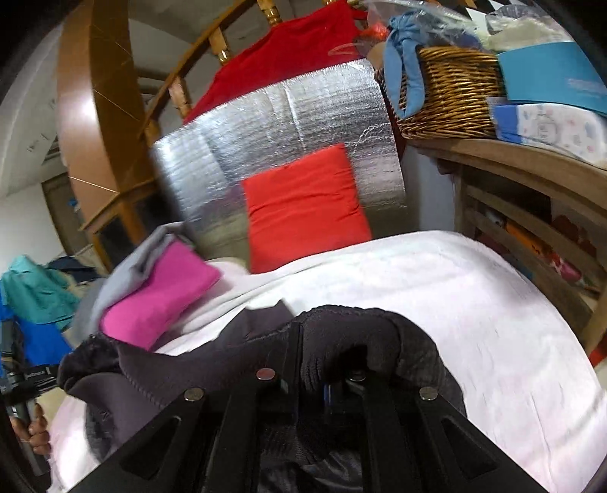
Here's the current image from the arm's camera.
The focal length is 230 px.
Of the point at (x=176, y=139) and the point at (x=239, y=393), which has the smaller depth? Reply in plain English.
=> The point at (x=239, y=393), by the look of it.
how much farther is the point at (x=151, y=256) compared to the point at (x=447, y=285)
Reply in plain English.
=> About 14.7 centimetres.
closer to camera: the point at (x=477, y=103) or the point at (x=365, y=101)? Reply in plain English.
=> The point at (x=477, y=103), by the look of it.
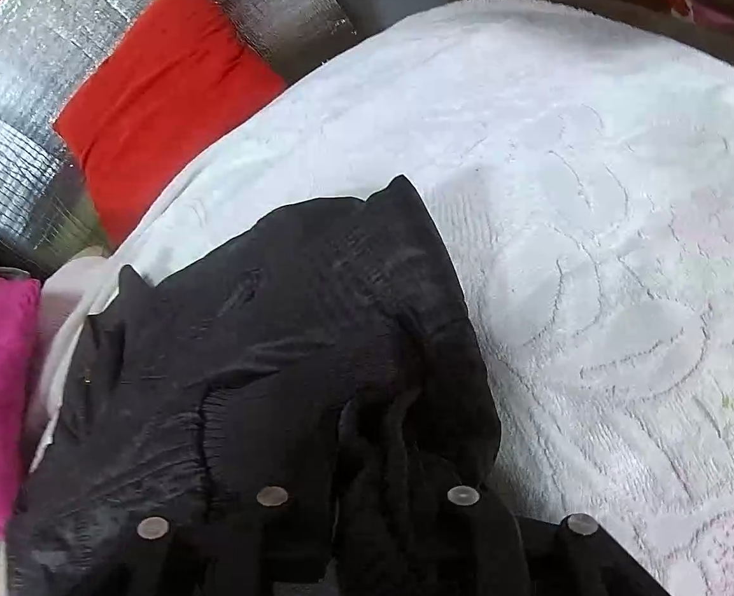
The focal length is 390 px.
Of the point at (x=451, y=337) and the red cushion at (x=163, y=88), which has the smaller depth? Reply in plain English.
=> The point at (x=451, y=337), by the look of it.
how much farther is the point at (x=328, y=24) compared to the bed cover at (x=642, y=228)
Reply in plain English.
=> About 48.6 centimetres.
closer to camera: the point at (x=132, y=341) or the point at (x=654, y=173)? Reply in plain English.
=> The point at (x=654, y=173), by the look of it.
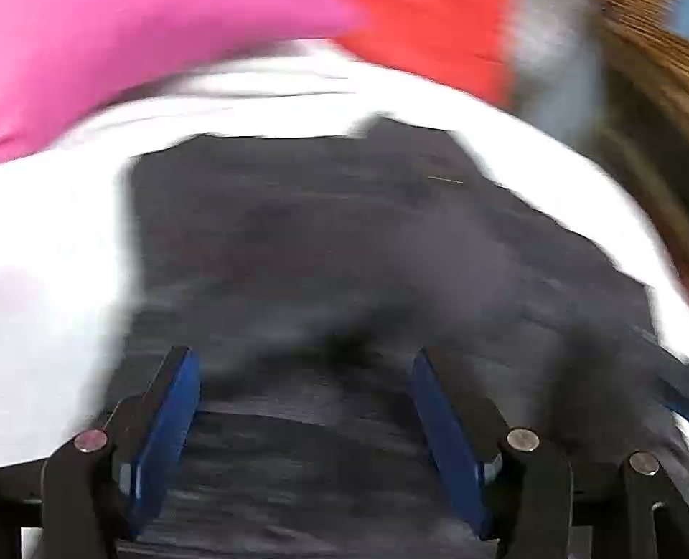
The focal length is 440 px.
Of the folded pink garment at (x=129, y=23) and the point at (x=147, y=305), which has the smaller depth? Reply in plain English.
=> The point at (x=147, y=305), by the look of it.
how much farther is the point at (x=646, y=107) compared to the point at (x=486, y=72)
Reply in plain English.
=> About 13.3 centimetres.
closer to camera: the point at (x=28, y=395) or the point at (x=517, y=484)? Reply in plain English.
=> The point at (x=517, y=484), by the look of it.
